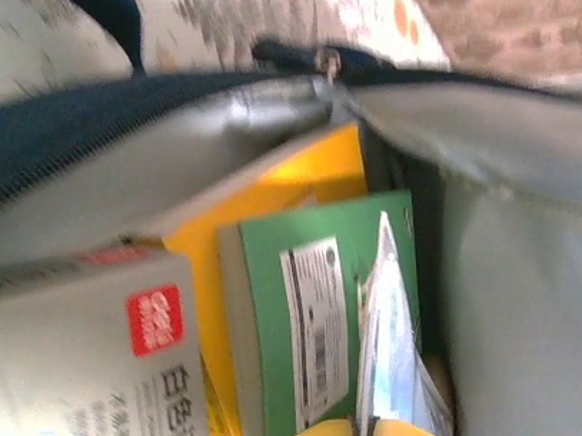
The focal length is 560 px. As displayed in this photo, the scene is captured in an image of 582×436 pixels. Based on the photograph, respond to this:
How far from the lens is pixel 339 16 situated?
41.7 centimetres

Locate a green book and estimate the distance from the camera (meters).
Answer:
[265,330], 0.174 meters

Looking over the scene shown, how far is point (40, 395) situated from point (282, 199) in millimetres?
115

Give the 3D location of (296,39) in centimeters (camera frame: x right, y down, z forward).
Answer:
(0.4, -11.3, 36.0)

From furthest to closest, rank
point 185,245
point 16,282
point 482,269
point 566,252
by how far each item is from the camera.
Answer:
point 482,269, point 566,252, point 185,245, point 16,282

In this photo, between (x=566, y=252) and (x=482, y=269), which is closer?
(x=566, y=252)

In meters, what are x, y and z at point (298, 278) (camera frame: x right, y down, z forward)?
(0.003, 0.021, 0.192)

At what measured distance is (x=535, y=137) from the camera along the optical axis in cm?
15.9

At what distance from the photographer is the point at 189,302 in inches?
5.98

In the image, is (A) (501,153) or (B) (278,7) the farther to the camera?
(B) (278,7)

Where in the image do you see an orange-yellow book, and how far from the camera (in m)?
(305, 173), 0.230 m

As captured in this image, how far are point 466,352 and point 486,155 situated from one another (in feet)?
0.409

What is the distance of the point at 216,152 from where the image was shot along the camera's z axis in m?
0.224

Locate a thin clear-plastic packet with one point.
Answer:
[383, 330]

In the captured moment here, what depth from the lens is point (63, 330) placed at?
12.5 centimetres

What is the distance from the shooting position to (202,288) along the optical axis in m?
0.174

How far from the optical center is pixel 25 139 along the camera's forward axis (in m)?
0.130

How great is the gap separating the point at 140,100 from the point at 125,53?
0.090 metres

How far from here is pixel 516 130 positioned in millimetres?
166

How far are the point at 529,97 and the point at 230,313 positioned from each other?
117mm
